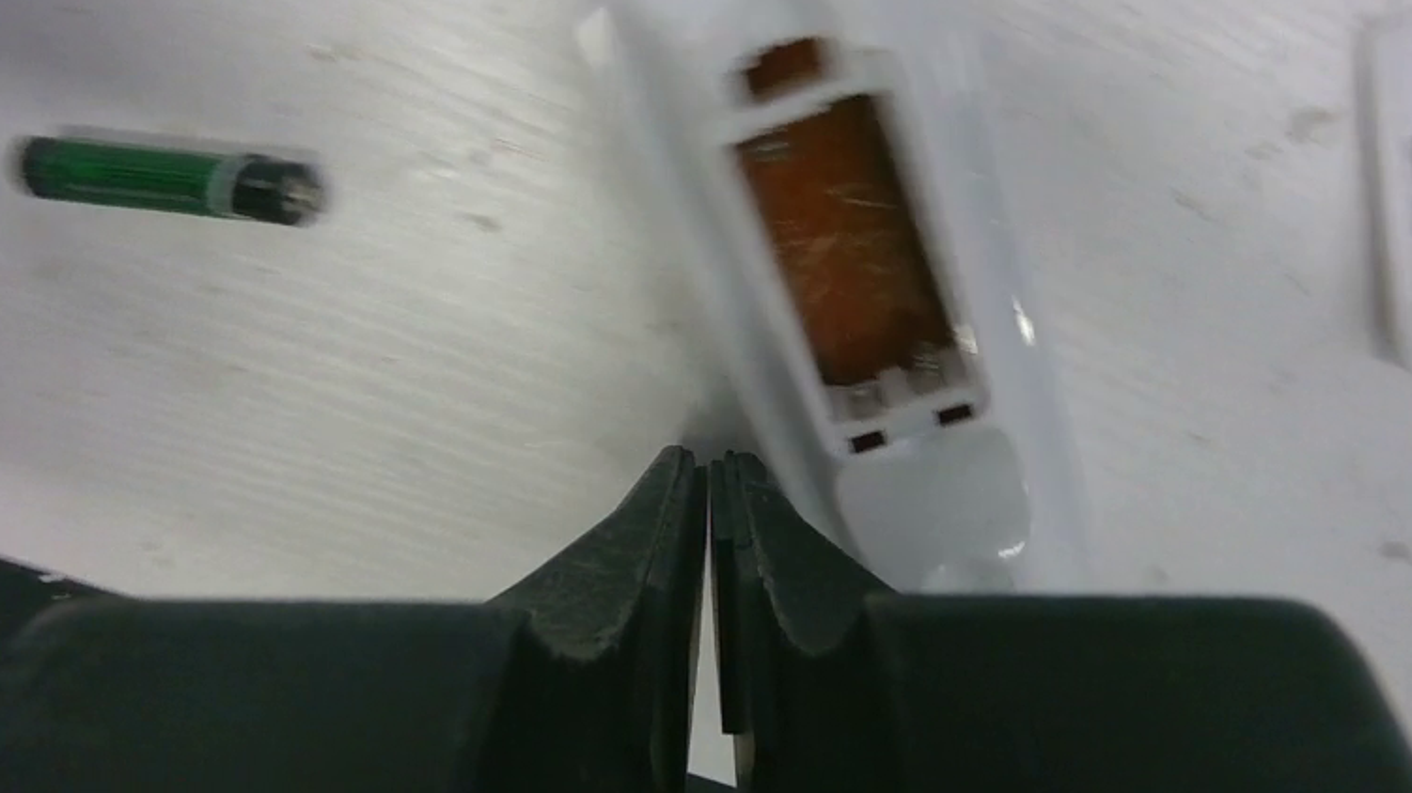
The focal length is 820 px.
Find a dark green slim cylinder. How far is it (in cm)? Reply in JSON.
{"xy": [249, 186], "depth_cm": 12.5}
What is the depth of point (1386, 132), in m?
0.119
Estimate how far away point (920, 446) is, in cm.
14.2
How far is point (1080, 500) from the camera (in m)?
0.154
